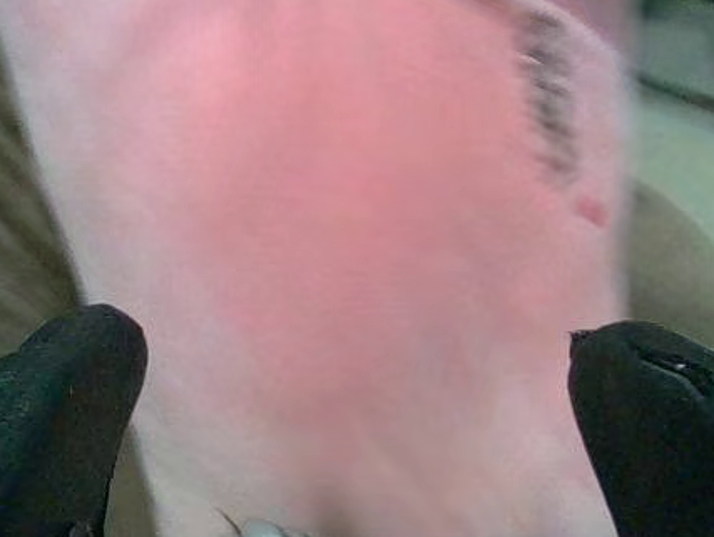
[request] Tell me the distance between the camera and the point at 45,340.
[reply] 8.1 cm
[request] If I'm looking through this camera, how far away is the point at 243,77?
[reply] 24.8 cm
[request] What's the depth of the point at 435,506 in this frame?
[reply] 31.2 cm
[request] The point at 158,94 is less than 60 cm from camera, true? (Y/N)
[reply] Y
[request] Need the closer of the point at 631,414 and the point at 530,107 to the camera.
[reply] the point at 631,414
